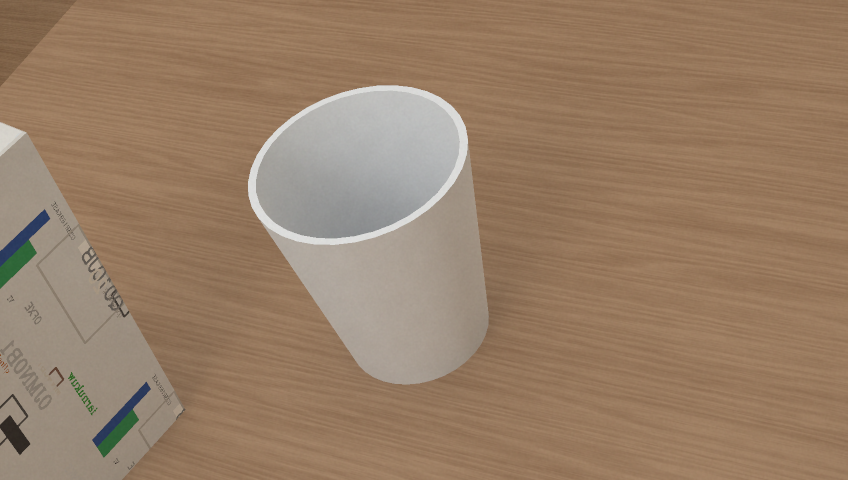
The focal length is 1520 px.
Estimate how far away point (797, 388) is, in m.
0.547
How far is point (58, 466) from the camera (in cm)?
56.3
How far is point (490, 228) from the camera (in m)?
0.641
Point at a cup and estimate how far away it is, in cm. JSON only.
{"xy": [368, 183], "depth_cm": 59.8}
